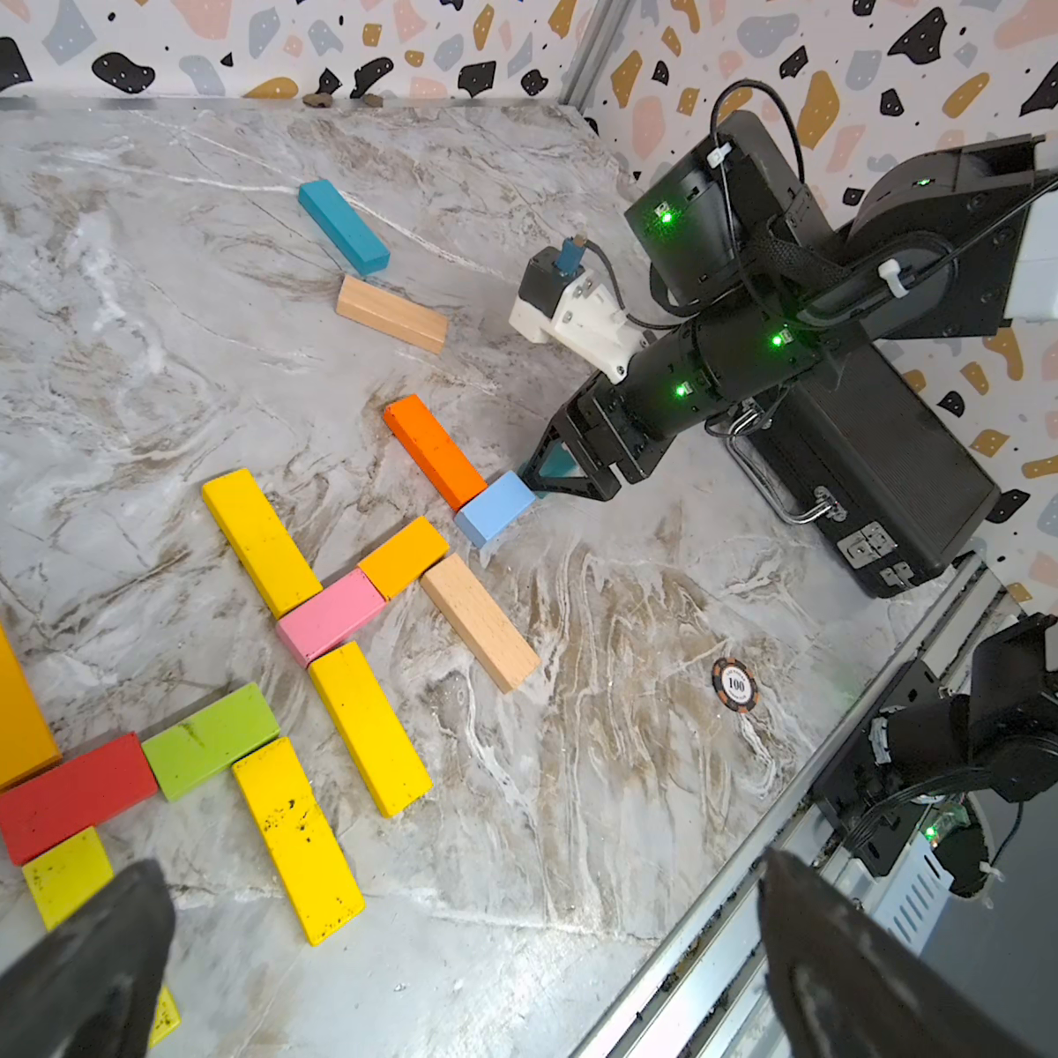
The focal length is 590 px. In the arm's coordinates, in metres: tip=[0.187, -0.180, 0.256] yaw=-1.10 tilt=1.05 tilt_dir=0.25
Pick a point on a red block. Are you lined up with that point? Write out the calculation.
Red block: at (74, 797)
Spot straight below the gripper: (284, 914)
Error right in the image ≈ -0.102 m
Error up in the image ≈ 0.043 m
Image right, in the arm's axes = (cos(yaw), sin(yaw)) = (cos(-1.10), sin(-1.10)) = (0.454, -0.891)
Image up, in the arm's axes = (-sin(yaw), cos(yaw)) = (0.891, 0.454)
Move = error right * image right + error up * image up = -0.102 * (0.454, -0.891) + 0.043 * (0.891, 0.454) = (-0.008, 0.110) m
Target = tip + move = (0.187, -0.180) + (-0.008, 0.110) = (0.179, -0.070) m
Distance to move = sqrt((-0.008)^2 + 0.110^2) = 0.110 m
Lined up (within 0.02 m)? 0.110 >= 0.02, so no
